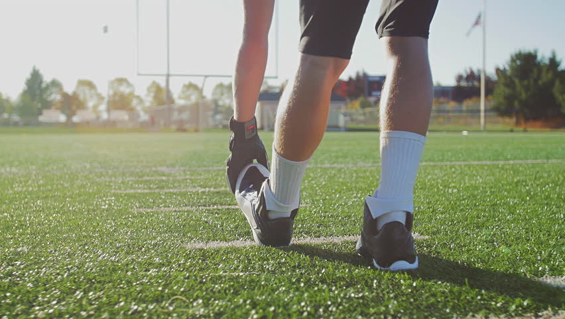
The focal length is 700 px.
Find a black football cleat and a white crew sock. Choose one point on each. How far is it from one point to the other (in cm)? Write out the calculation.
Black football cleat: pixel (258, 209), depth ≈ 149.7 cm
White crew sock: pixel (398, 170), depth ≈ 135.6 cm
Difference across the image ≈ 28.7 cm
Depth difference = 149.7 - 135.6 = 14.1 cm
Straight-line distance = sqrt(difference across the image^2 + depth difference^2) = sqrt(28.7^2 + 14.1^2) = 32.0 cm
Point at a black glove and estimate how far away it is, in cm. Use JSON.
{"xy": [243, 149], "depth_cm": 167.5}
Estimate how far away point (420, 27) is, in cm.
138.6
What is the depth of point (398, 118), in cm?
137.0
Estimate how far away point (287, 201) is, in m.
1.448
